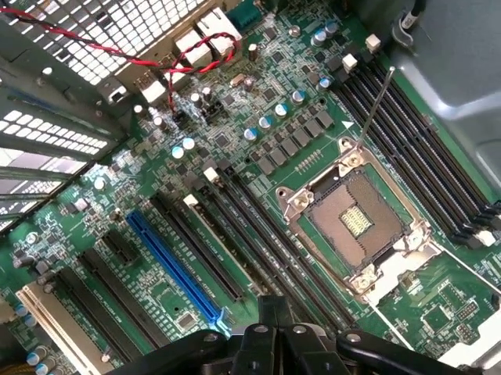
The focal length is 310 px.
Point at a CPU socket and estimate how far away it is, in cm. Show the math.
Pixel: (356, 219)
Edges: (312, 257), (401, 188)
Size in the image = √((401 − 312)² + (257 − 188)²) = 113 px
Actual size ≈ 8.0 cm
Depth = focal length × actual size ÷ size in the image = 310 × 8.0 ÷ 113 = 21.9 cm
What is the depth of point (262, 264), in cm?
20.8
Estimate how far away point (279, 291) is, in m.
0.21
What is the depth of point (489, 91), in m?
0.17
